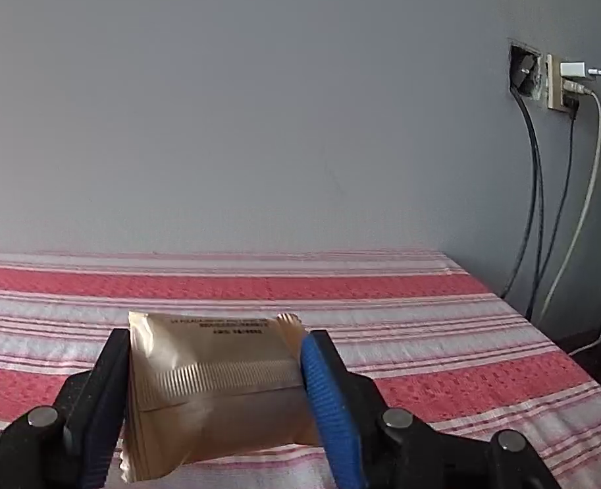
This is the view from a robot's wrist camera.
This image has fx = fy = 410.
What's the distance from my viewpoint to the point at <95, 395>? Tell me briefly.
It's about 8 centimeters away.

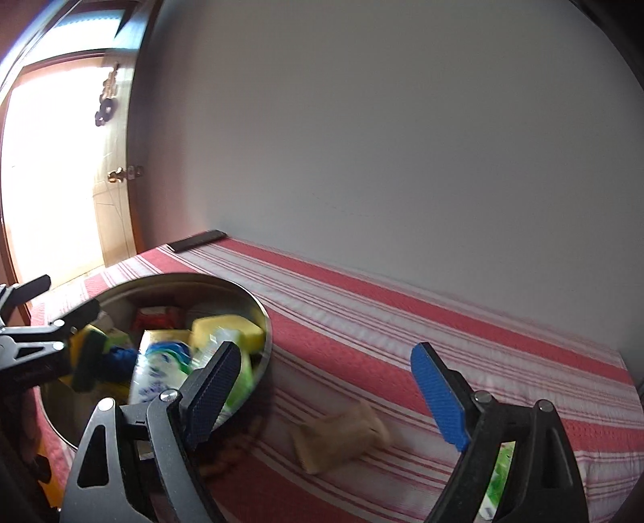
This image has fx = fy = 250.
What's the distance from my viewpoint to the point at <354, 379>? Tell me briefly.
It's about 24 centimeters away.

